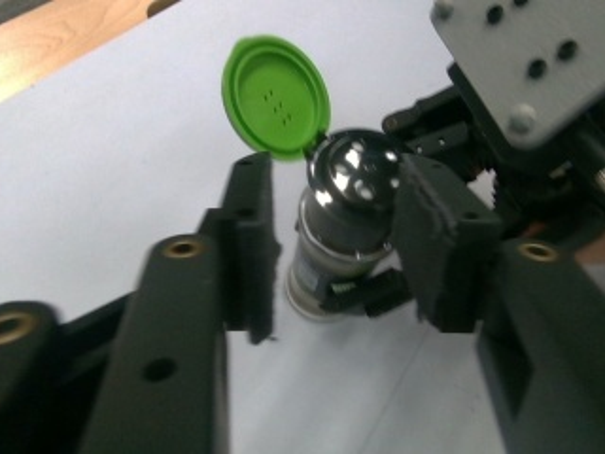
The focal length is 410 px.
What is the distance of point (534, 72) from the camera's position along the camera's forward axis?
0.309 feet

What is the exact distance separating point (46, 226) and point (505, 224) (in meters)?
0.229

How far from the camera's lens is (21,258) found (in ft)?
0.712

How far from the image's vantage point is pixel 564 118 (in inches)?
3.55

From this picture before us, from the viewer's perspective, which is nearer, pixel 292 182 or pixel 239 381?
pixel 239 381

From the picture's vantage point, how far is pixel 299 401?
7.66 inches

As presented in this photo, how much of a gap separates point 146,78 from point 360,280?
0.725 feet

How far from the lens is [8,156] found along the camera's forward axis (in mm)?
249

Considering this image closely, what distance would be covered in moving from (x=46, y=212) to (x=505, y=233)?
9.20 inches

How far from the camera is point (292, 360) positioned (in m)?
0.204

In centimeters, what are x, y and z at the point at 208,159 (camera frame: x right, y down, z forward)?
(-5.9, -4.2, 26.1)

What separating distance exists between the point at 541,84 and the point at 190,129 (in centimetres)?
22.3

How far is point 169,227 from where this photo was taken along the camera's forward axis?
9.23 inches

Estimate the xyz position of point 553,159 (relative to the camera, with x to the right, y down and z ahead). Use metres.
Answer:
(0.078, -0.021, 0.125)

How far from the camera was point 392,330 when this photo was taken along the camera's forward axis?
8.53 inches

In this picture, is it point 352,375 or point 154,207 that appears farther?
point 154,207

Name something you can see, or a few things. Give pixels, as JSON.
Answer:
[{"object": "hinged green lid", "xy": [276, 93]}, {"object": "small glass spice jar", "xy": [339, 235]}]

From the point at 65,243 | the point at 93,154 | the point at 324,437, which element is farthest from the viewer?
the point at 93,154
